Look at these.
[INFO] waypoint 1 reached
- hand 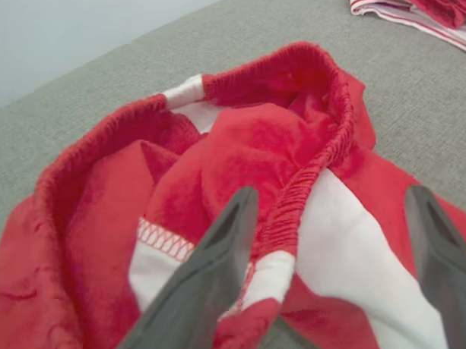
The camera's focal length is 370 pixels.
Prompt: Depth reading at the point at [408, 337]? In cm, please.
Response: 12.2 cm

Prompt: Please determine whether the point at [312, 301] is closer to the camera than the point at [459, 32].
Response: Yes

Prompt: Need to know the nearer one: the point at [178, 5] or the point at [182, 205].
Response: The point at [182, 205]

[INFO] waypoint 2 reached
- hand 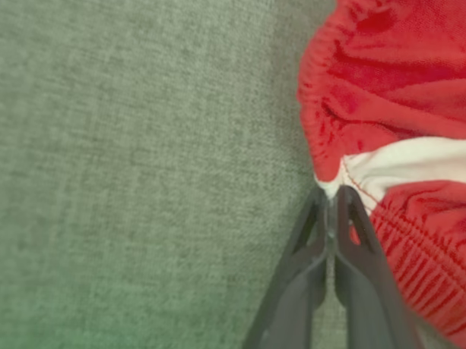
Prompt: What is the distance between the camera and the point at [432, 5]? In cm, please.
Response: 11.2 cm

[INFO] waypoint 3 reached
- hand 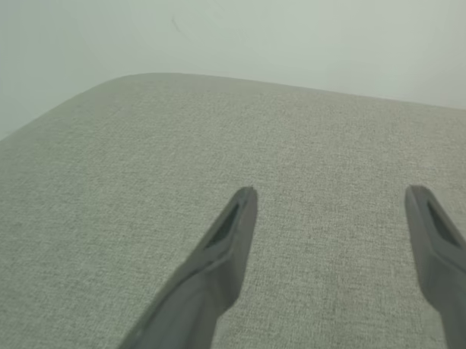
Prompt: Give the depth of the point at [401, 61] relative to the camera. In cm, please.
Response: 55.7 cm

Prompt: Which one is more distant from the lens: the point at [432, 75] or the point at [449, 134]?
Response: The point at [432, 75]

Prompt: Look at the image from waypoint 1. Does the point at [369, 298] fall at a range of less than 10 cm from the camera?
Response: No

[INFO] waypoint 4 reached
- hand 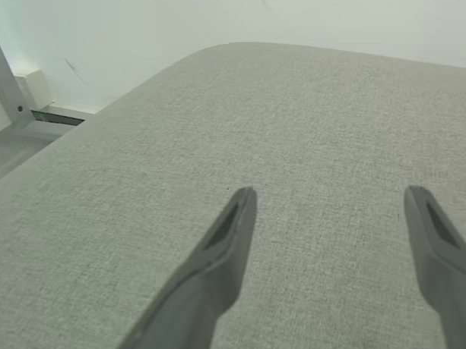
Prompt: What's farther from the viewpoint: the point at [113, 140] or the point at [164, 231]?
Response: The point at [113, 140]

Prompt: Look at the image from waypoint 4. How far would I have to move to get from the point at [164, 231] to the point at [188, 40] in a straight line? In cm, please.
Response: 57.8 cm

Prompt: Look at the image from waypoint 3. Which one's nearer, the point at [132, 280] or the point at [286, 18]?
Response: The point at [132, 280]

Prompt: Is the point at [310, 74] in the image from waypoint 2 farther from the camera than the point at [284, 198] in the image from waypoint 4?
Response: No

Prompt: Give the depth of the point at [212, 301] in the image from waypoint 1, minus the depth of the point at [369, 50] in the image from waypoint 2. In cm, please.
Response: -3.2 cm

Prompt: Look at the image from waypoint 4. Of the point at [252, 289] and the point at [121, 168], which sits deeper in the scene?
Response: The point at [121, 168]

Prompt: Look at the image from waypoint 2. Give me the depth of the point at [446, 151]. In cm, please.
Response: 10.5 cm

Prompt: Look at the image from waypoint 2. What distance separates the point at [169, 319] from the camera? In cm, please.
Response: 9.0 cm

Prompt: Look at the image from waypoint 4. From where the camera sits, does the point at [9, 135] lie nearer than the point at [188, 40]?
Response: No

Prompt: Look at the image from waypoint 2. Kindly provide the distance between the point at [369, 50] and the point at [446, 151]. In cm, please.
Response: 4.1 cm

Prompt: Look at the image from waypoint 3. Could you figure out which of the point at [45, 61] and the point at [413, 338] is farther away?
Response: The point at [45, 61]

